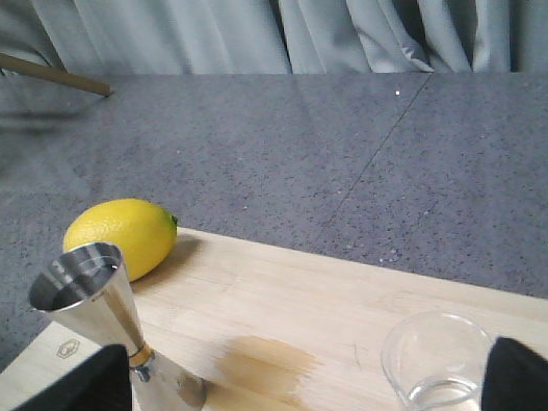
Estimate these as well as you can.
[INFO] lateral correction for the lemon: left
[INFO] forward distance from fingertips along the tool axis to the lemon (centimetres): 26.8
